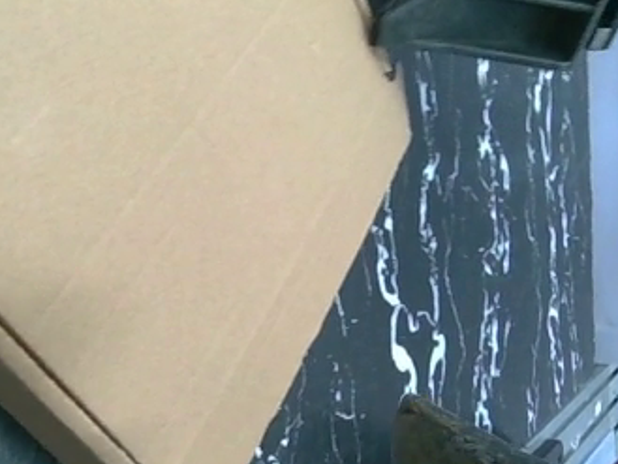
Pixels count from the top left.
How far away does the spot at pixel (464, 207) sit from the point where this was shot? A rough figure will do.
roughly 463 millimetres

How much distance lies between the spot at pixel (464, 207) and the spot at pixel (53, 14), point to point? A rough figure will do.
roughly 330 millimetres

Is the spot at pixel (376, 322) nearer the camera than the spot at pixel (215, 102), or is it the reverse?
the spot at pixel (215, 102)

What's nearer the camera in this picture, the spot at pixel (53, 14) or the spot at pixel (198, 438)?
the spot at pixel (53, 14)

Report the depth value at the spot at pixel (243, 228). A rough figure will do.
roughly 228 millimetres

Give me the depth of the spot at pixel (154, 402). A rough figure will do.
roughly 192 millimetres

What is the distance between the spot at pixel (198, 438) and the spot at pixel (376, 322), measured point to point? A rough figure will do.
roughly 175 millimetres

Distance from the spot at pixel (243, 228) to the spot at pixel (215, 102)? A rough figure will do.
roughly 38 millimetres

